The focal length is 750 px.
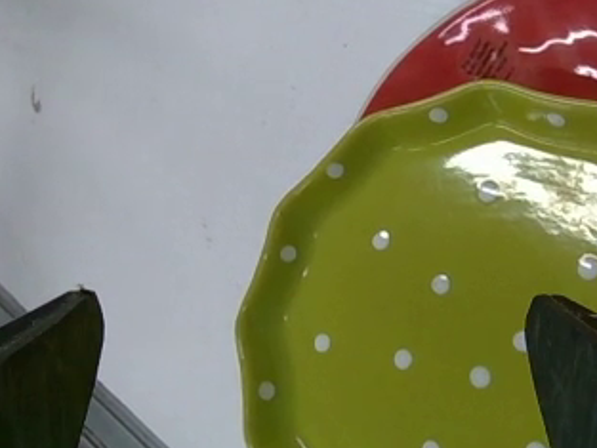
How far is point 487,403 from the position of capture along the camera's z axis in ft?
0.867

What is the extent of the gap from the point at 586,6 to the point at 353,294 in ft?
0.451

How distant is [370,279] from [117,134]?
9.54 inches

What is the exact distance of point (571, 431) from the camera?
4.87 inches

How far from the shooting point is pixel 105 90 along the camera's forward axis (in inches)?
19.20

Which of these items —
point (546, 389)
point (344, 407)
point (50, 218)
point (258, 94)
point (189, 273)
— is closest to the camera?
point (546, 389)

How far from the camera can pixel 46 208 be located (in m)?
0.530

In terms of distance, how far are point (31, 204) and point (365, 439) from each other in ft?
1.145

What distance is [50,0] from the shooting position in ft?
1.770

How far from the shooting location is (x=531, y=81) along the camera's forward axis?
0.912 ft

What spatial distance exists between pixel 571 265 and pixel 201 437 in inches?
9.26

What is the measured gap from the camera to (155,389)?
1.440 ft

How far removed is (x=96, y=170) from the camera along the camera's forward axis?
1.608ft

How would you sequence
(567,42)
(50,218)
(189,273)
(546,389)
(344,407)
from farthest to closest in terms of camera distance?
(50,218) → (189,273) → (344,407) → (567,42) → (546,389)

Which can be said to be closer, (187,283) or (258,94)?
(258,94)

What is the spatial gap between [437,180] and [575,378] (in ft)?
0.563

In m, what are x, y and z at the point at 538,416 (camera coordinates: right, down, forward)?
(0.081, 0.065, 0.253)

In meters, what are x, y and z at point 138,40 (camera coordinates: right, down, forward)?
(-0.100, -0.114, 0.468)

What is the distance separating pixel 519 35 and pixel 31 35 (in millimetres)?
402

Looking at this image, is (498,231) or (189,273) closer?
(498,231)

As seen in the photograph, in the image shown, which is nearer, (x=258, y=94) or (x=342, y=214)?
(x=342, y=214)

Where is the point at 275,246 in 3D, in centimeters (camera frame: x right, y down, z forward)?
(-0.9, 0.9, 31.4)

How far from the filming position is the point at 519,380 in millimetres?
259
